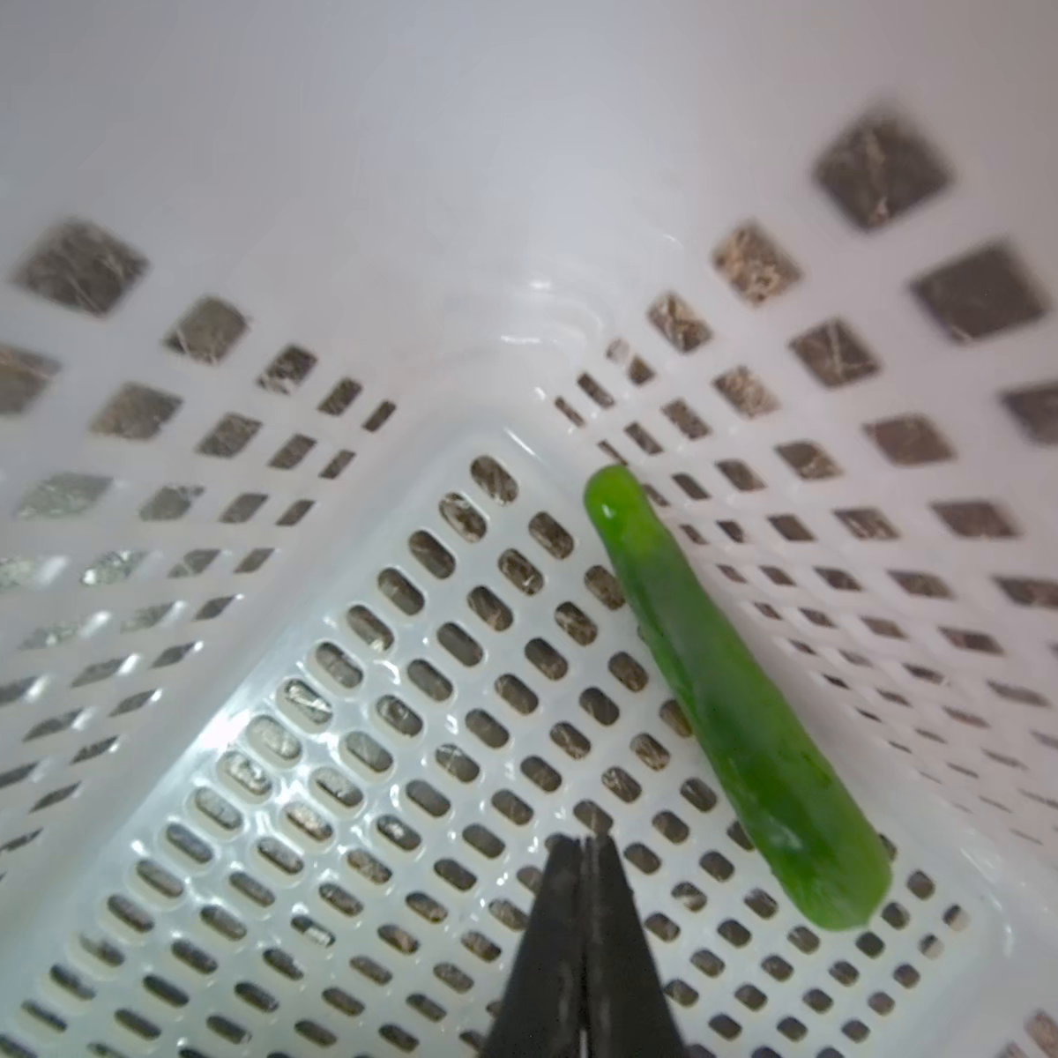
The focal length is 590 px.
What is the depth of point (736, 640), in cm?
12.8
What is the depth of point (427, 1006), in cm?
14.1
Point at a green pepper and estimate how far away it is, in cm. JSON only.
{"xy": [806, 824], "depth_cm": 12.1}
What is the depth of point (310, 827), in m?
0.132
